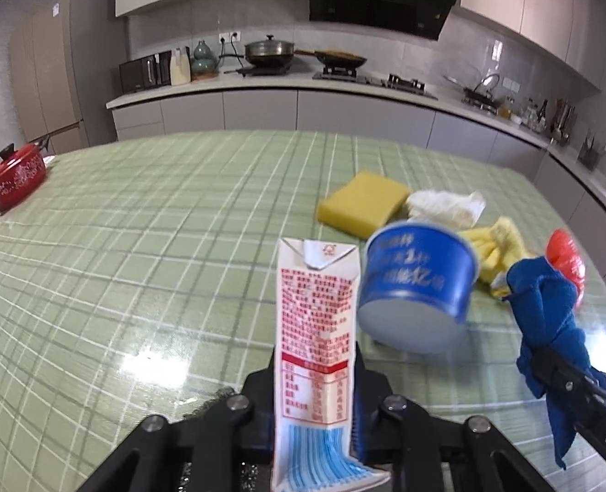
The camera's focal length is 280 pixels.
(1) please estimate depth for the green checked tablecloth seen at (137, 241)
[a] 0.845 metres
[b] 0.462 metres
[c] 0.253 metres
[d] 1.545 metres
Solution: [c] 0.253 metres
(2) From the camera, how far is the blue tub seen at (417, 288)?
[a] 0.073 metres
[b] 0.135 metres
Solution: [b] 0.135 metres
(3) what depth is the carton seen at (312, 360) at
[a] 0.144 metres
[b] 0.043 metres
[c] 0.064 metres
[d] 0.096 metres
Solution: [d] 0.096 metres
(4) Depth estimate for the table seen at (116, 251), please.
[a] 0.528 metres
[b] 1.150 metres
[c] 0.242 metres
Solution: [c] 0.242 metres
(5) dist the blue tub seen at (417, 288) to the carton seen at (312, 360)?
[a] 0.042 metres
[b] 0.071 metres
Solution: [b] 0.071 metres
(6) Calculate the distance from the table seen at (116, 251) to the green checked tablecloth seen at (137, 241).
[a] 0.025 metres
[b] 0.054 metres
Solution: [a] 0.025 metres
